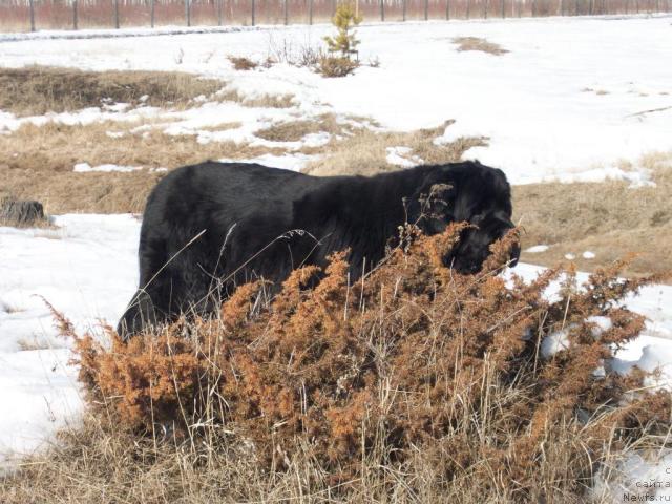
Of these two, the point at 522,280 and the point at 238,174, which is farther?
the point at 238,174

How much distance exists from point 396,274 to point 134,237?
6.59 metres

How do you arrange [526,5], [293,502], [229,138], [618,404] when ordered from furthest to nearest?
[526,5], [229,138], [618,404], [293,502]

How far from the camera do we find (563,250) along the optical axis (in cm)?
1107

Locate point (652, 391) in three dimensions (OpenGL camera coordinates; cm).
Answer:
(158, -69, -414)

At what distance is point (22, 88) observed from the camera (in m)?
24.2

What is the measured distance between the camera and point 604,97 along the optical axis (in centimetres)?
2284

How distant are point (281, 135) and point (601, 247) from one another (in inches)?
411

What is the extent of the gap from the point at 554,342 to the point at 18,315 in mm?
3769

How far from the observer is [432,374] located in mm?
3768

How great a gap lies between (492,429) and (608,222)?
9.00 metres

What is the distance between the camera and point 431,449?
3445mm

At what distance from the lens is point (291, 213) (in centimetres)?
495

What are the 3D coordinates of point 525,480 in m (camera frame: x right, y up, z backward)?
(0.79, -0.96, -3.48)

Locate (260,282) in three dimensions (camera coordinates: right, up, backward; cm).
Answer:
(-37, -15, -405)

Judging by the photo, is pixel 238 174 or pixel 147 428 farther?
pixel 238 174

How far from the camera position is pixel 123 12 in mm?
43594

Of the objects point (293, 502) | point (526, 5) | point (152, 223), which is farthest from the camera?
point (526, 5)

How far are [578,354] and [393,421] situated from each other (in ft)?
3.51

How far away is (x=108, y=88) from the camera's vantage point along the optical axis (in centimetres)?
2498

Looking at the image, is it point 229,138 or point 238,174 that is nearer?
point 238,174

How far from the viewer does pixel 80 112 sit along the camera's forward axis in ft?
75.6

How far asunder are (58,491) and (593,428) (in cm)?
229
